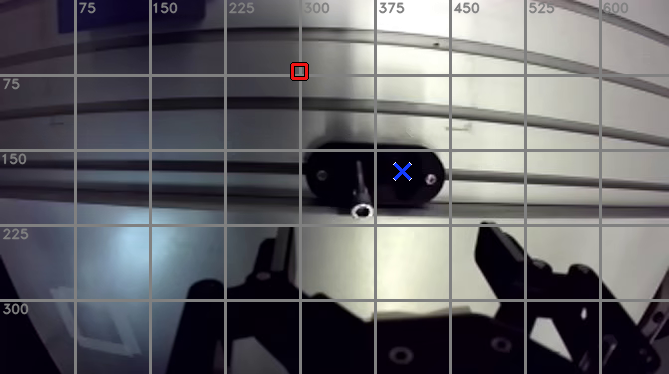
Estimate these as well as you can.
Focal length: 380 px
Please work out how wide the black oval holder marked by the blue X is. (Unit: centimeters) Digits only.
4.7
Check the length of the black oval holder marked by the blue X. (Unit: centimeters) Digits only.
10.6
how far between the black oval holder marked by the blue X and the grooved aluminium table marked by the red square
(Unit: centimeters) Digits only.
10.3
